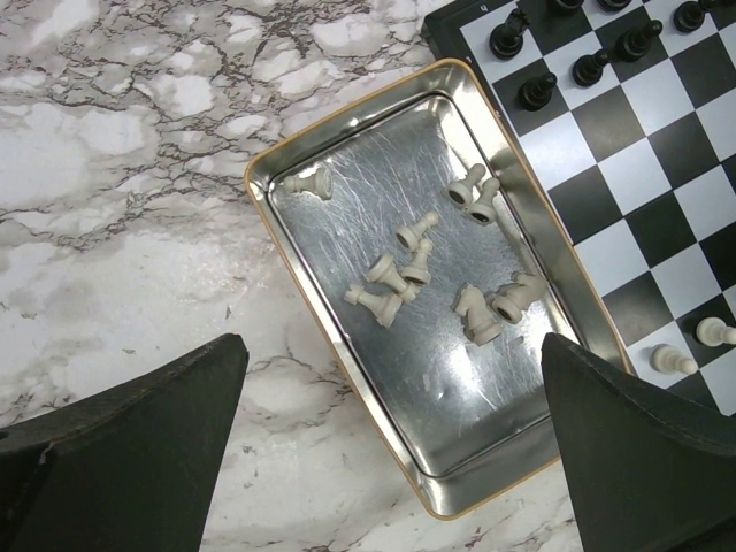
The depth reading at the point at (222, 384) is 13.3 centimetres.
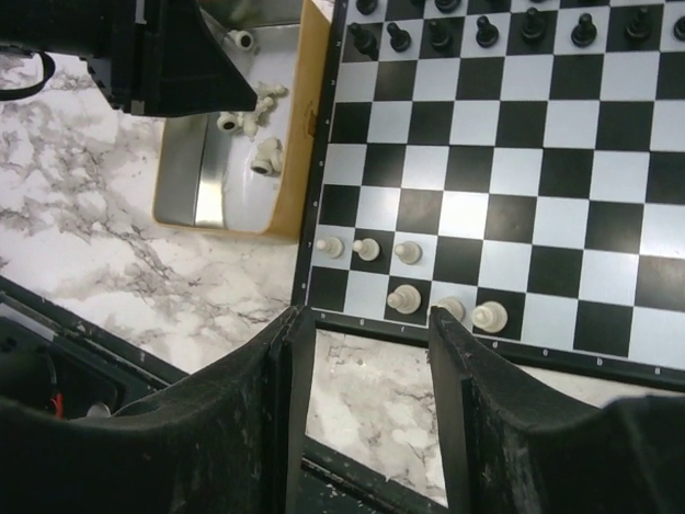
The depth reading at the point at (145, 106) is 28.3 centimetres.
